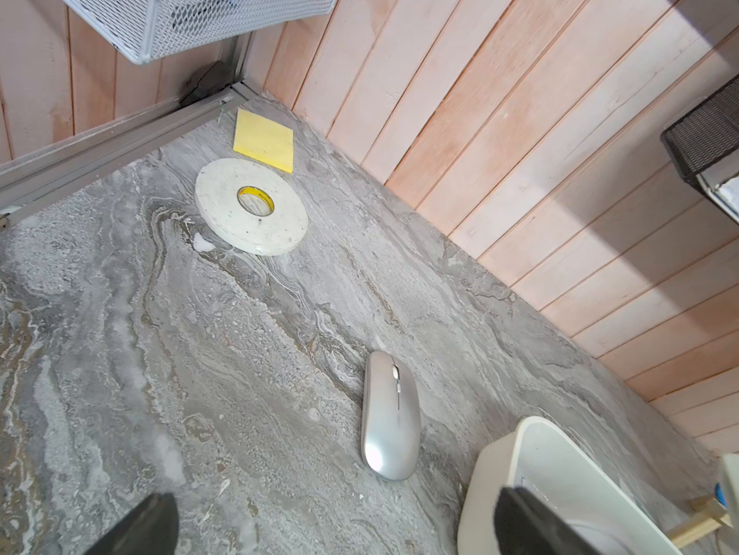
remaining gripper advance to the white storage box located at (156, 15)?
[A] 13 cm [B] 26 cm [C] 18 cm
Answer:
C
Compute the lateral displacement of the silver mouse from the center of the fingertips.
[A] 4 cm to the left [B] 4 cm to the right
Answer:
B
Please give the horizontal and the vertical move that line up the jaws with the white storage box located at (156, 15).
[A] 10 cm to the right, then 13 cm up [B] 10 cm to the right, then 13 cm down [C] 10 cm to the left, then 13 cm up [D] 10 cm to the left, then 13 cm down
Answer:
C
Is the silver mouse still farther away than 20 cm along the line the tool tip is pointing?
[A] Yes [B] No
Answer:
B
